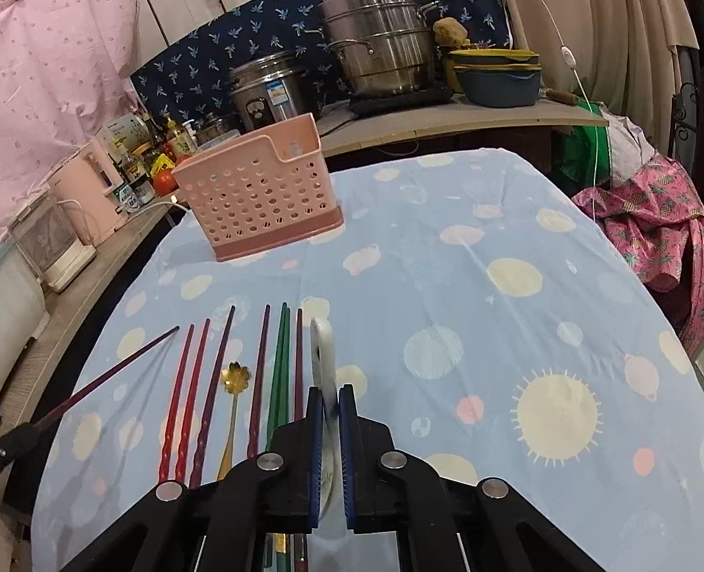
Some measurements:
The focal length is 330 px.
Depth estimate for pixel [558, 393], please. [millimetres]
184
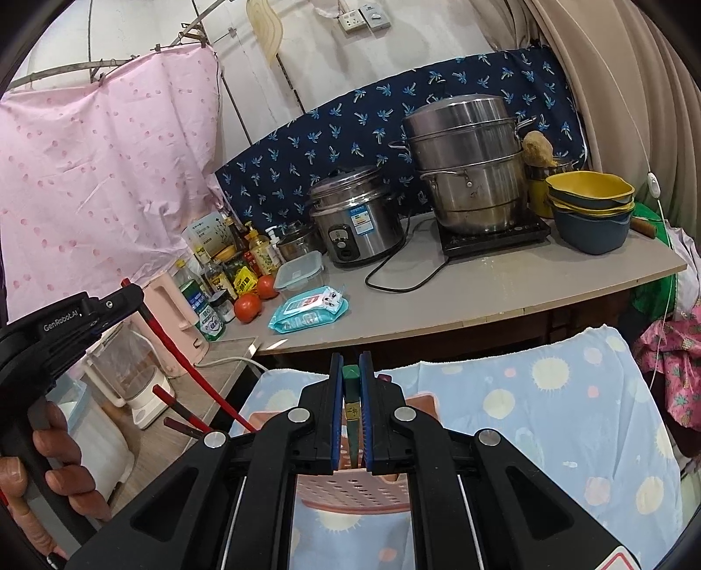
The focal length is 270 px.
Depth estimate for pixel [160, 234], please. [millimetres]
779
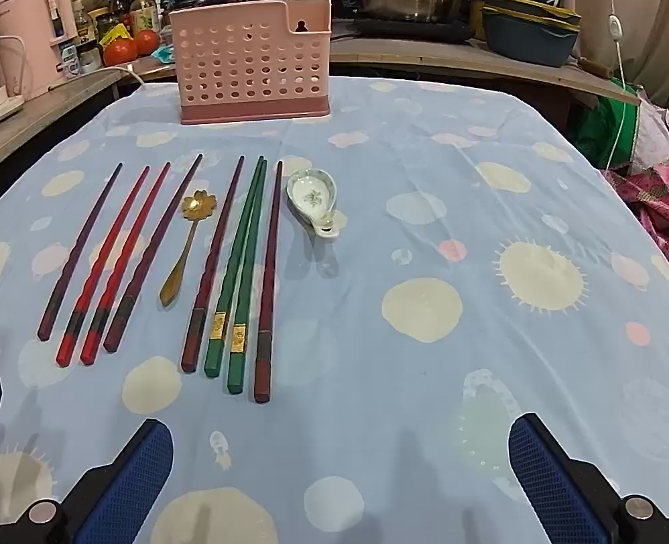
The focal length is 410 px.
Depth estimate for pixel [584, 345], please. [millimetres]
207
